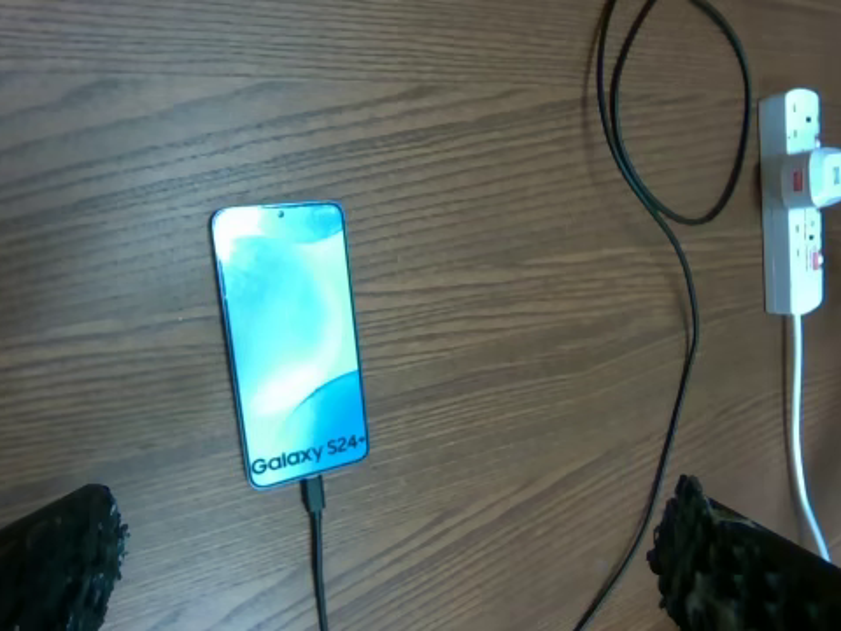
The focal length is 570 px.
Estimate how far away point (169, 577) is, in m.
0.31
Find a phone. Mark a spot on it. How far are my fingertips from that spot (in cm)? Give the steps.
Where the fingertips would meet: pixel (393, 518), depth ≈ 9.5 cm
Phone: pixel (279, 242), depth ≈ 31.6 cm
Ahead = object depth − fingertip depth = 31.6 − 9.5 = 22.1 cm
Right of the fingertips ≈ -6.5 cm
Down from the fingertips ≈ -7.5 cm
Total distance = √(ahead² + right² + down²) = √(22.1² + (-6.5)² + (-7.5)²) = 24.2 cm
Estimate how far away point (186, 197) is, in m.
0.30
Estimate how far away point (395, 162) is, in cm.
35.5
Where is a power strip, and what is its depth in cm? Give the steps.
Position in the image: (792, 262)
Edge pixels: (788, 92), (794, 312)
Size in the image = √((794 − 788)² + (312 − 92)²) = 220 px
Actual size ≈ 20.1 cm
Depth = focal length × actual size / size in the image = 570 × 20.1 / 220 = 52.1 cm
